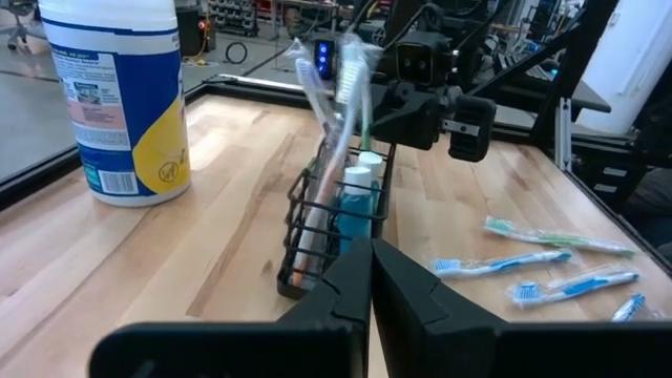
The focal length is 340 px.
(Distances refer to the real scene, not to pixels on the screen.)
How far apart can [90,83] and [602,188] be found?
35.13 inches

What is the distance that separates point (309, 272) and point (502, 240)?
0.26 meters

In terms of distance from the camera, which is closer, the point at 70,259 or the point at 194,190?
the point at 70,259

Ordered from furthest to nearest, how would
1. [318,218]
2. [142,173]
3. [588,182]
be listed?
[588,182]
[142,173]
[318,218]

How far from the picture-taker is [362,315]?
6.1 cm

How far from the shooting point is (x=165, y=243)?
0.34m

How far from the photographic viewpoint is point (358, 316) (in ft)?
0.20

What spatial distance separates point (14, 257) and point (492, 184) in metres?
0.59

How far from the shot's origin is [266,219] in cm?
39.0

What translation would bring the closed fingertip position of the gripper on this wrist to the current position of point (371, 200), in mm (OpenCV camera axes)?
(17, -12, 180)

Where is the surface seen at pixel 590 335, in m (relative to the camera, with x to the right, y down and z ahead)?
(0.026, 0.015, 0.035)

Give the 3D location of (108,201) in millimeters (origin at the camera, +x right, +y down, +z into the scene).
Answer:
(-251, 10, 367)

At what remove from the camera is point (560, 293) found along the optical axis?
1.133 feet

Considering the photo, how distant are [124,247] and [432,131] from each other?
13.11 inches

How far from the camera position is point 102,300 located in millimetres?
275

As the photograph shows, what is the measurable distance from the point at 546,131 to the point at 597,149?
112mm

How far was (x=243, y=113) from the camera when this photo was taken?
0.66 meters

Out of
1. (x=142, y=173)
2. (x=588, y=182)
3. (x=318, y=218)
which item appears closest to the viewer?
(x=318, y=218)

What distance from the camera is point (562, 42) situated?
613mm

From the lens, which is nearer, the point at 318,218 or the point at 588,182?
the point at 318,218

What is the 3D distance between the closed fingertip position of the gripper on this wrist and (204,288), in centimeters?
23.8

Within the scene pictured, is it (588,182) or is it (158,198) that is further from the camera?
(588,182)

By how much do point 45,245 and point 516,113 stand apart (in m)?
0.88

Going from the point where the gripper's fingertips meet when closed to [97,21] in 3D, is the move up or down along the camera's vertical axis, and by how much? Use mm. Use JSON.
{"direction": "up", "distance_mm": 161}

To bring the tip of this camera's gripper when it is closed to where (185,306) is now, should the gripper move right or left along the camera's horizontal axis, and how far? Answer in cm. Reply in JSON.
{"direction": "left", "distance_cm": 13.8}

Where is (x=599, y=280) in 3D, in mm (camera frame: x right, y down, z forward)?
(282, 96, 364)

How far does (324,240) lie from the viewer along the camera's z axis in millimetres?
291
